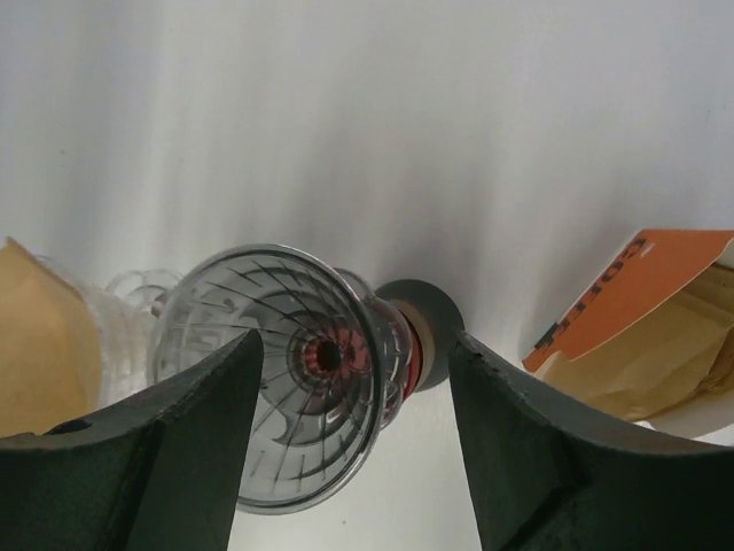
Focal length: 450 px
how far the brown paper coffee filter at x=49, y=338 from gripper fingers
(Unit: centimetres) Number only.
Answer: 13.4
